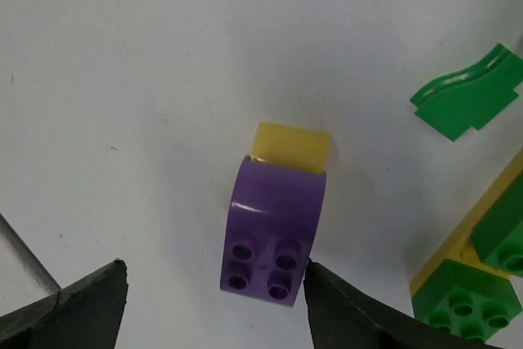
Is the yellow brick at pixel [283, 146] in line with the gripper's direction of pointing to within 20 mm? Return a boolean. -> False
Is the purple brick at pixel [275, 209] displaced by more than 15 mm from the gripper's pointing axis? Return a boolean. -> True
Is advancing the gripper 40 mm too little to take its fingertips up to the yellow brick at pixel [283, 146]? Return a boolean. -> True
